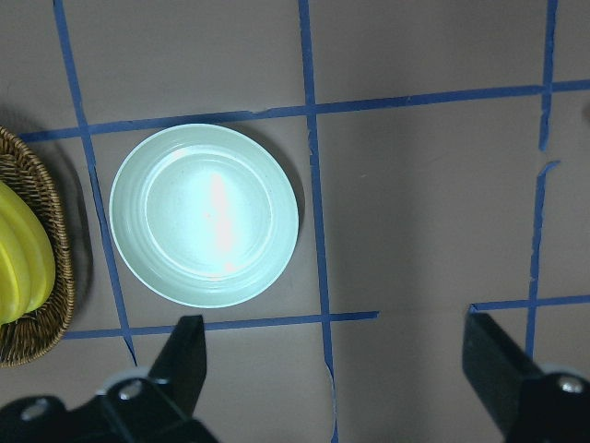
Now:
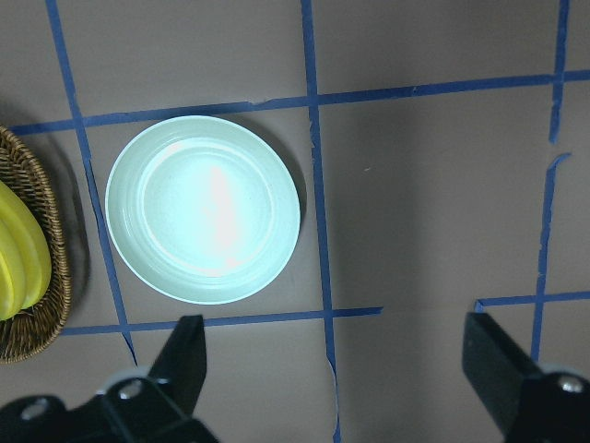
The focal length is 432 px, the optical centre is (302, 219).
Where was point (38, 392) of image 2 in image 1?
[38, 393]
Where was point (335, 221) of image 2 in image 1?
[332, 226]
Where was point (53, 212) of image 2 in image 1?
[58, 217]
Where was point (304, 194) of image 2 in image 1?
[303, 200]
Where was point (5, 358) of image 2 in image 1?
[9, 361]
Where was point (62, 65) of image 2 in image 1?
[69, 75]
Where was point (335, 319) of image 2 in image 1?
[332, 323]
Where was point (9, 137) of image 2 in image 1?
[17, 144]
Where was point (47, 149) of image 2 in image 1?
[54, 156]
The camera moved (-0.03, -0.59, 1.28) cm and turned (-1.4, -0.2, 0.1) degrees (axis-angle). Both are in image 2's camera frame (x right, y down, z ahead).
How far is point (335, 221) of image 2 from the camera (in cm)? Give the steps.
Match in image 1: (332, 226)
Lens distortion: small
Without the rotation = (332, 226) rotated by (1.4, 0.2, -0.1) degrees = (334, 215)
Parallax in y = 215 - 221 = -6 px, too small to triangulate
Estimated depth ≈ 46.1 cm
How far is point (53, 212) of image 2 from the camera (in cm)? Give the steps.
Match in image 1: (58, 217)
Lens distortion: small
Without the rotation = (58, 217) rotated by (1.4, 0.2, -0.1) degrees = (60, 207)
Parallax in x = 60 - 53 = 7 px, too small to triangulate
Estimated depth ≈ 42.3 cm
